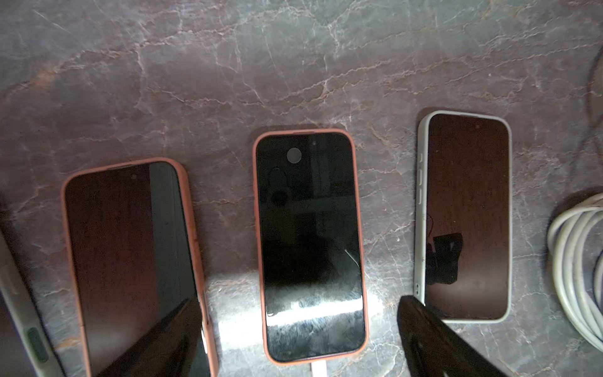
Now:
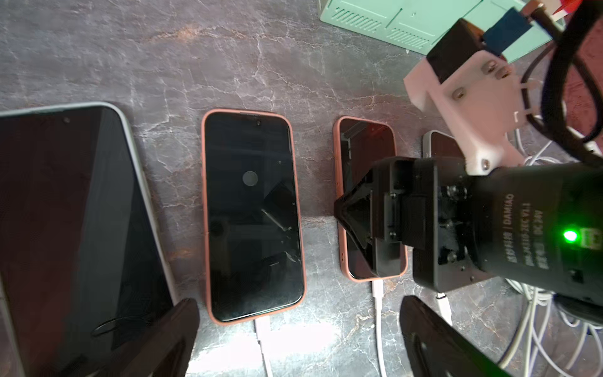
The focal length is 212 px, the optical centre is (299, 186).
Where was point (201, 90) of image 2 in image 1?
[71, 146]
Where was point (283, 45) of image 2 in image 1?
[175, 46]
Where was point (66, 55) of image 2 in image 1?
out of view
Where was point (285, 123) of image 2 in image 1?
[171, 168]
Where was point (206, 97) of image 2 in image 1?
[78, 153]
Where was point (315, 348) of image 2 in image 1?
out of view
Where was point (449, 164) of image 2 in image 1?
moved
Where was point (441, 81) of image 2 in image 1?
moved
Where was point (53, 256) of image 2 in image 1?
out of view
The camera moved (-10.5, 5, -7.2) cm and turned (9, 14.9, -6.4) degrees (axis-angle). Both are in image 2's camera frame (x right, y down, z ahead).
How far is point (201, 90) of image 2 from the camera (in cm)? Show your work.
Same point in image 1: (71, 146)
Lens distortion: small, but non-square pixels can throw off triangulation
Depth ≈ 17.7 cm
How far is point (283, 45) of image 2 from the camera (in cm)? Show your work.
Same point in image 1: (175, 46)
Lens distortion: small, but non-square pixels can throw off triangulation
Depth ≈ 21.6 cm
